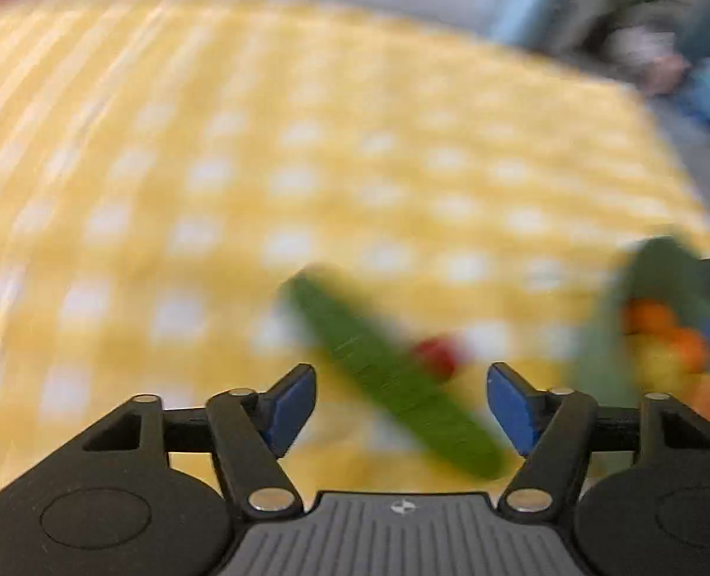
**what depth is the spot at pixel (391,364) at
(in centimeters)**
21.4 cm

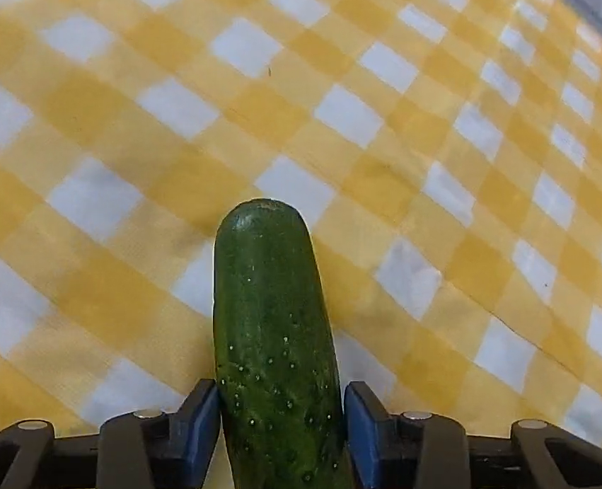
**what depth is the spot at pixel (169,90) at
(in centimeters)**
22.7 cm

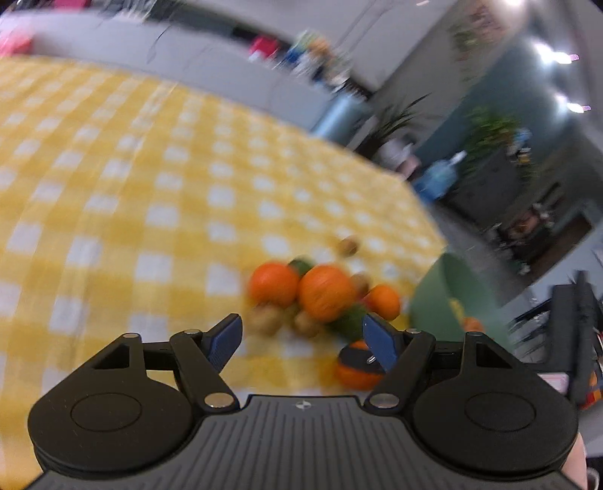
**what depth is the spot at pixel (341,287) at
(in centimeters)**
22.3 cm

